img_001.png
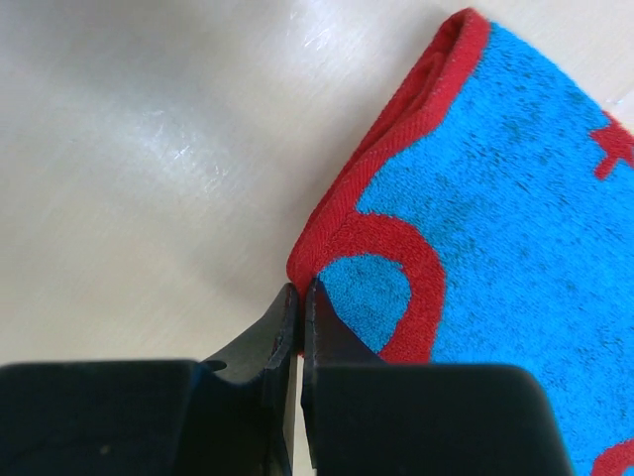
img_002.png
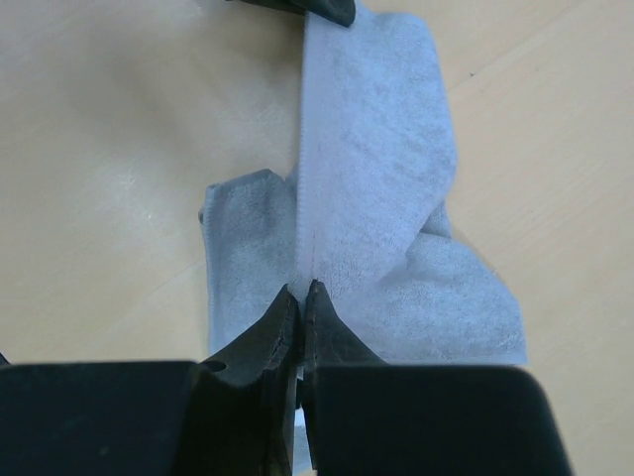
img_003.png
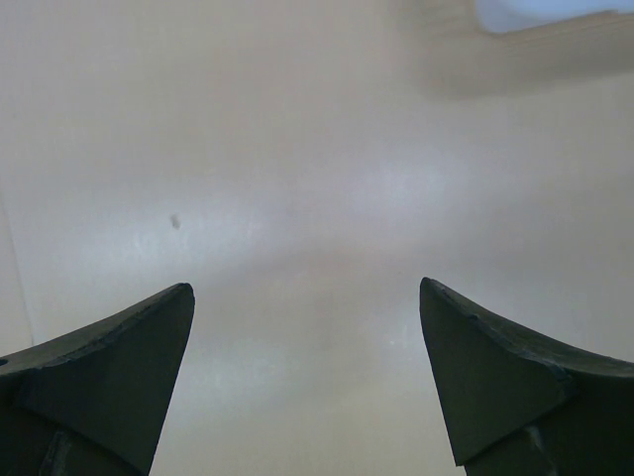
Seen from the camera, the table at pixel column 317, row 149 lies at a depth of 30 cm.
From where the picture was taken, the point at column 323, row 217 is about 30 cm away.
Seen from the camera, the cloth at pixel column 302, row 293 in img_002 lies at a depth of 13 cm.
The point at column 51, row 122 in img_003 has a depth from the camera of 31 cm.
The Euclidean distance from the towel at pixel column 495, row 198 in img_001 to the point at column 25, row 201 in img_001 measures 18 cm.
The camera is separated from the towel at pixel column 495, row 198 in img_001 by 14 cm.
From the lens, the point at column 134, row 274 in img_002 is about 28 cm away.
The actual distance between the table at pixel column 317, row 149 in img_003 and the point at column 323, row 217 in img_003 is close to 5 cm.
